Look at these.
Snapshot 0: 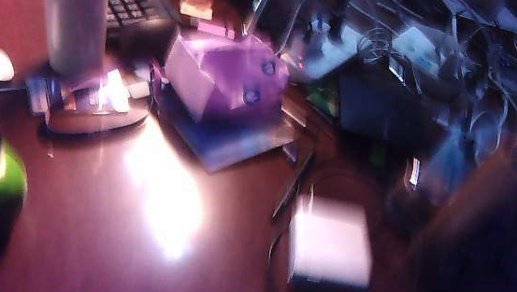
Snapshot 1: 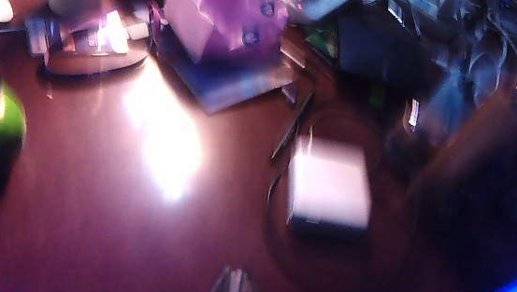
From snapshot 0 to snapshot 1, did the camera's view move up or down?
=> down
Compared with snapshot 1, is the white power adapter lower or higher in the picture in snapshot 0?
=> lower
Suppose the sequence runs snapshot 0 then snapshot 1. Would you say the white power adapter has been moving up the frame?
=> yes
